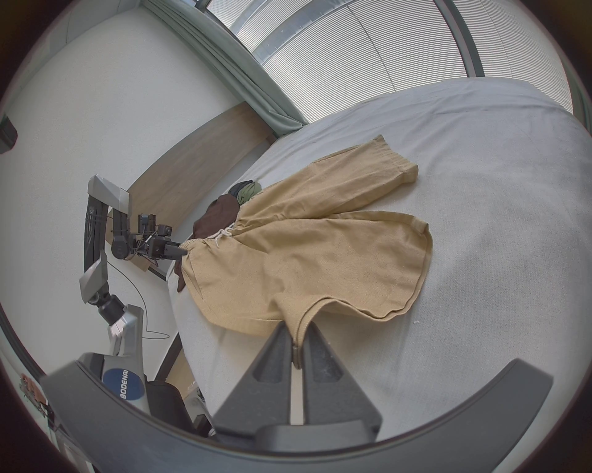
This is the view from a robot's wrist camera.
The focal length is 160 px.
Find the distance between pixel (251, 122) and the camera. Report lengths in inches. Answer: 46.2
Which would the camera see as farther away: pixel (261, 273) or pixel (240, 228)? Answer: pixel (240, 228)
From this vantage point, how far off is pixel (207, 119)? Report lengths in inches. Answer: 37.8
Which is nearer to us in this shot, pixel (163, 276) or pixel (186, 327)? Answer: pixel (186, 327)
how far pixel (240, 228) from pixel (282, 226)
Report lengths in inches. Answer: 5.8
